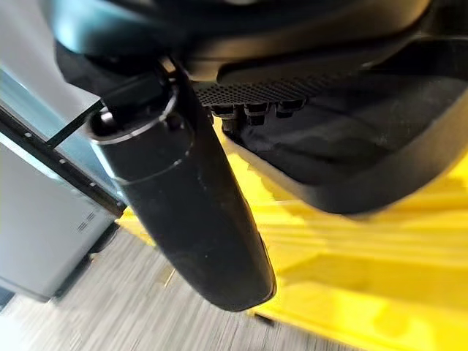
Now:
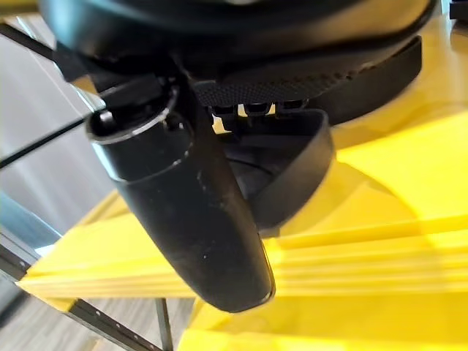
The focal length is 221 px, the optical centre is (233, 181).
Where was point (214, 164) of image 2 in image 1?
on the gripper
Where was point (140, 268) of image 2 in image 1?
hidden
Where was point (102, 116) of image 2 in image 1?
on the gripper
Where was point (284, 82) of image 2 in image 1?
on the gripper
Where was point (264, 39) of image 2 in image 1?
on the gripper
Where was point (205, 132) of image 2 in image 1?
on the gripper
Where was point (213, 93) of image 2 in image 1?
on the gripper
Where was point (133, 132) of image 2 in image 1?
on the gripper
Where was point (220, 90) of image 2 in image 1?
on the gripper
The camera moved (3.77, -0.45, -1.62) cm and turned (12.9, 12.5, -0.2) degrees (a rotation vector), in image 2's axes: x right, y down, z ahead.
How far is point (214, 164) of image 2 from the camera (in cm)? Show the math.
Match in image 1: it moves with the camera, so can't triangulate
Depth by eye ≈ 6.4 cm
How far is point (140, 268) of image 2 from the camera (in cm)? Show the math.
Match in image 1: hidden, so can't triangulate
Depth by eye ≈ 17.8 cm
